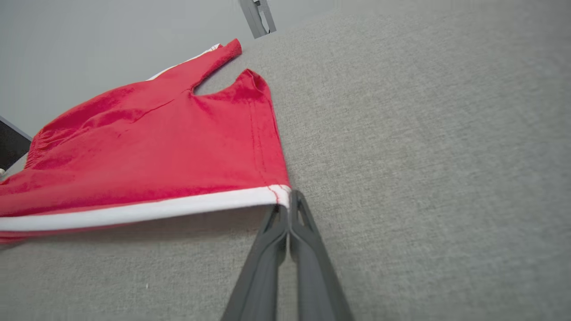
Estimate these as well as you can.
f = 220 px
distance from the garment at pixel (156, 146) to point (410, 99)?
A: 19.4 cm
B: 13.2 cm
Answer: A
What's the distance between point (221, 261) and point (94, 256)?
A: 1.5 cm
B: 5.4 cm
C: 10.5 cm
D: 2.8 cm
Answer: C
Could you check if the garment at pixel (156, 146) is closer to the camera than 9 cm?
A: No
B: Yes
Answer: A
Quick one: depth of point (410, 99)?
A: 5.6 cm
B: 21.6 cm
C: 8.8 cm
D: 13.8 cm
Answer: D
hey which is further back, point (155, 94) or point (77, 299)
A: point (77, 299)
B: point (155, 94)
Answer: B
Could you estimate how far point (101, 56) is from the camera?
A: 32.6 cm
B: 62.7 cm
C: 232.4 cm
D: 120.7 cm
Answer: B
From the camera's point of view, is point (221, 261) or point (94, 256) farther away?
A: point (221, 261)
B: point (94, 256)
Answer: B
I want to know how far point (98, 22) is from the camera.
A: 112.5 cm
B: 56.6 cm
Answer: B
